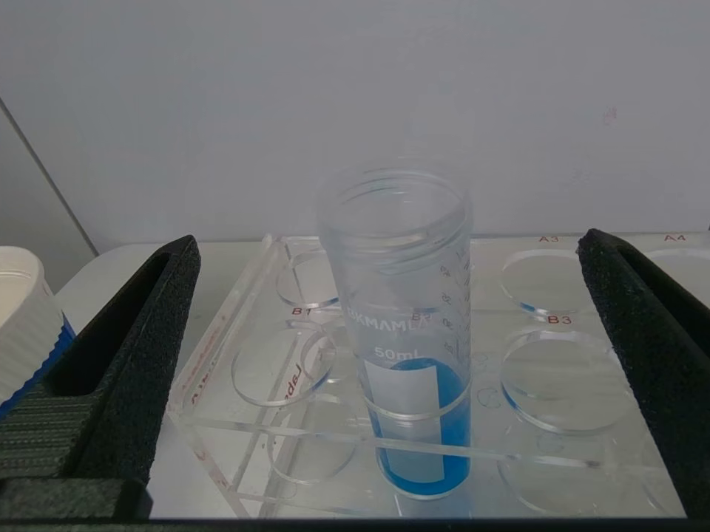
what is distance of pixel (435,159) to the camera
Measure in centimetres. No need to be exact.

Roughly 25 cm from the viewpoint.

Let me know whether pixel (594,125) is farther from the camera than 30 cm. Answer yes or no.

No.

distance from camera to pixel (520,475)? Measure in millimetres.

Approximately 144 mm.

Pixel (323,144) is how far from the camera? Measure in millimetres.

Roughly 264 mm from the viewpoint.

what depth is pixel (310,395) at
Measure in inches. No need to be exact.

Roughly 8 in.

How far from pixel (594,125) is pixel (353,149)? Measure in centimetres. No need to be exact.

It's about 12 cm.

